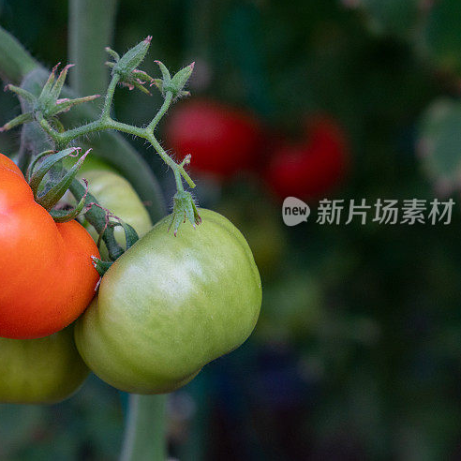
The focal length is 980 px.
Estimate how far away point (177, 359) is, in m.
0.34
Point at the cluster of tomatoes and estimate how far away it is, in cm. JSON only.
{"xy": [40, 274], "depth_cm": 33.6}
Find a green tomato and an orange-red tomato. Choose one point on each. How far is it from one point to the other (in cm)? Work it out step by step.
Green tomato: pixel (171, 306), depth: about 34.0 cm
Orange-red tomato: pixel (3, 249), depth: about 32.9 cm
Offset across the image: about 6.1 cm
Depth offset = 34.0 - 32.9 = 1.1 cm
Total distance = sqrt(offset across the image^2 + depth offset^2) = sqrt(6.1^2 + 1.1^2) = 6.2 cm
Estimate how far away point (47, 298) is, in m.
0.34
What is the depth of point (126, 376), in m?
0.35
